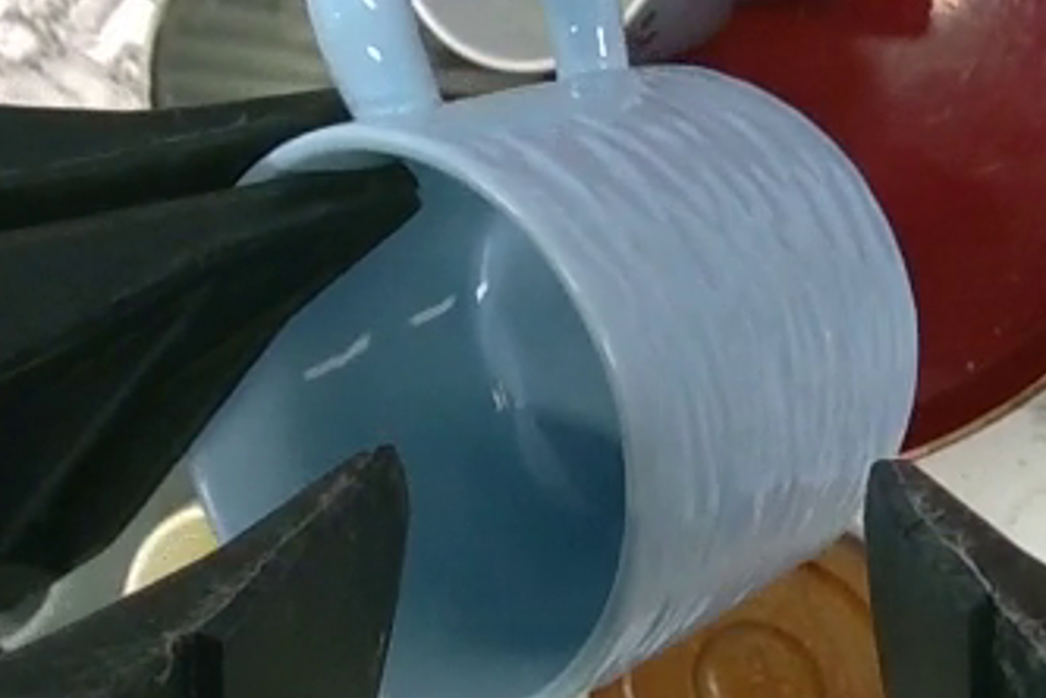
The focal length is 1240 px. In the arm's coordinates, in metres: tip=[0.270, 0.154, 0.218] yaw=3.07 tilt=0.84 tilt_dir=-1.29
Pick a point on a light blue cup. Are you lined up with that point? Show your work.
Light blue cup: at (629, 353)
Going straight down, the gripper lands at: (665, 459)
Gap right in the picture ≈ -0.004 m
Gap up in the picture ≈ 0.014 m
Picture right, in the arm's axes = (cos(yaw), sin(yaw)) = (cos(3.07), sin(3.07)) = (-0.997, 0.072)
Picture up, in the arm's axes = (-sin(yaw), cos(yaw)) = (-0.072, -0.997)
Move = gap right * picture right + gap up * picture up = -0.004 * (-0.997, 0.072) + 0.014 * (-0.072, -0.997) = (0.003, -0.014) m
New position = tip + move = (0.270, 0.154) + (0.003, -0.014) = (0.273, 0.140) m
Length of the move = sqrt(0.003^2 + (-0.014)^2) = 0.014 m
Lined up (within 0.02 m)? 0.014 < 0.02, so yes
